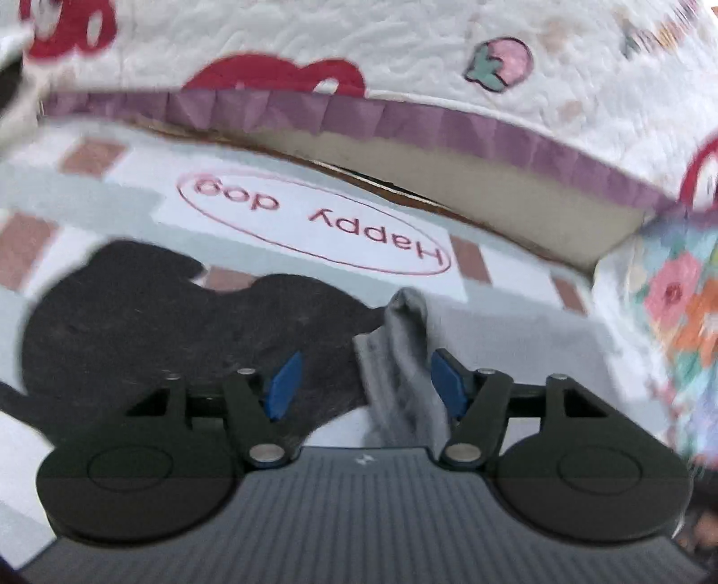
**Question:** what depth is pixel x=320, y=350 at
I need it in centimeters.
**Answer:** 19.8 cm

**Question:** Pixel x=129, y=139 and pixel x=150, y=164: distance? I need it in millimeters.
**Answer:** 46 mm

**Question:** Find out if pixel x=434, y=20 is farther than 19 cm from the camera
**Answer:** Yes

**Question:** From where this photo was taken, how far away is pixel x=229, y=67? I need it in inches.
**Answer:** 10.7 in

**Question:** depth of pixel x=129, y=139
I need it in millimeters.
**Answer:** 220 mm

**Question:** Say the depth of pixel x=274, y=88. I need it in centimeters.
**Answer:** 29.8 cm

